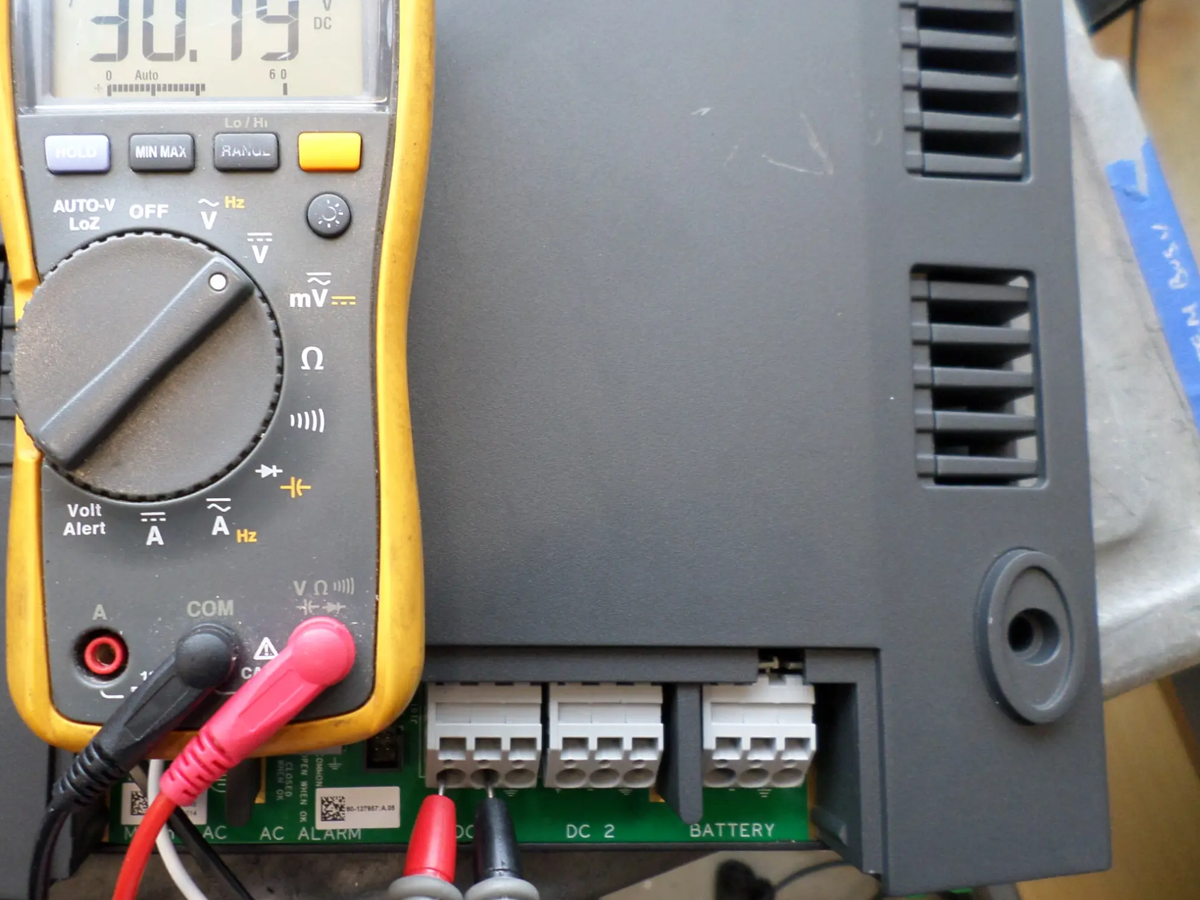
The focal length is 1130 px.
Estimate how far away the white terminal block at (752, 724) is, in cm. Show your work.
Edge pixels: (702, 729), (816, 729)
Real size ≈ 2.6 cm
Size in the image = 816 - 702 = 114 px
Depth = focal length × real size / size in the image = 1130 × 2.6 / 114 = 25.8 cm
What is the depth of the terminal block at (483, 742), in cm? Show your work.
Edge pixels: (425, 735), (541, 735)
Real size ≈ 2.6 cm
Size in the image = 541 - 425 = 116 px
Depth = focal length × real size / size in the image = 1130 × 2.6 / 116 = 25.3 cm
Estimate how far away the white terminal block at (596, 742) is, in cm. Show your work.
Edge pixels: (547, 738), (664, 737)
Real size ≈ 2.6 cm
Size in the image = √((664 - 547)² + (738 - 737)²) = 117 px
Depth = focal length × real size / size in the image = 1130 × 2.6 / 117 = 25.1 cm
